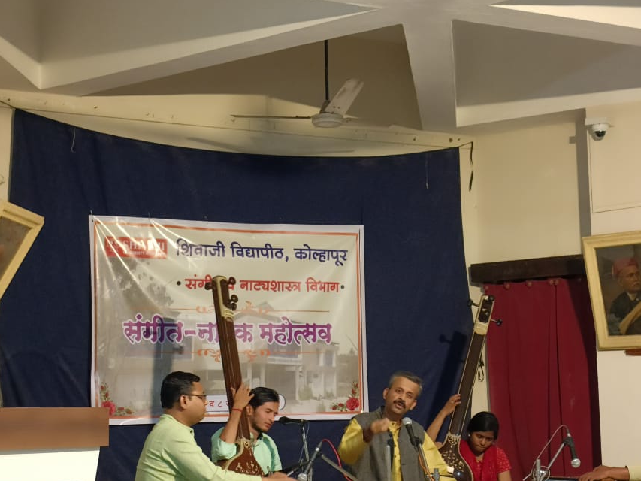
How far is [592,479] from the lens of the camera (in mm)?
5512

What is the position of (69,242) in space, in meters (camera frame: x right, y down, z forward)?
(-1.72, 0.01, 6.87)

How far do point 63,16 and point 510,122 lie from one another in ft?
11.2

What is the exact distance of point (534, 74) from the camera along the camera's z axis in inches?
295

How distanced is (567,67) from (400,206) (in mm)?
1686

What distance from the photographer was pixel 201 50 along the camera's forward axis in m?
6.13

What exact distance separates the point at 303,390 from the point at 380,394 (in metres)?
0.65

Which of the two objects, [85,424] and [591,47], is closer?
[85,424]

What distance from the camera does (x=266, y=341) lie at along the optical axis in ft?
24.2

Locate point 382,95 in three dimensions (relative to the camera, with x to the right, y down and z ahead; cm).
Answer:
(51, -118, 812)

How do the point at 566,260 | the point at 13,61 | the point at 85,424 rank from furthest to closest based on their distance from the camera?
the point at 566,260 > the point at 13,61 > the point at 85,424

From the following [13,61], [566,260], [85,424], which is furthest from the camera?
[566,260]

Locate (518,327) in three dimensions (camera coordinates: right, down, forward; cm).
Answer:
(157, 69, 780)

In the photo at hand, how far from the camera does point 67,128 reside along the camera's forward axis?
6.97 m

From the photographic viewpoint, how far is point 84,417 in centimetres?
360

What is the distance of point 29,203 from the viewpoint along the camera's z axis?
6746 millimetres

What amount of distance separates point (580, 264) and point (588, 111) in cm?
114

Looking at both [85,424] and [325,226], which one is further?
[325,226]

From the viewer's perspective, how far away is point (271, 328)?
7414mm

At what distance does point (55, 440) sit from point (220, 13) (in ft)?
11.0

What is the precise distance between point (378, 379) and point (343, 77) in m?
2.43

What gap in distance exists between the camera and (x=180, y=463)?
452 centimetres

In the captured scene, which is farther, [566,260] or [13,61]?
[566,260]
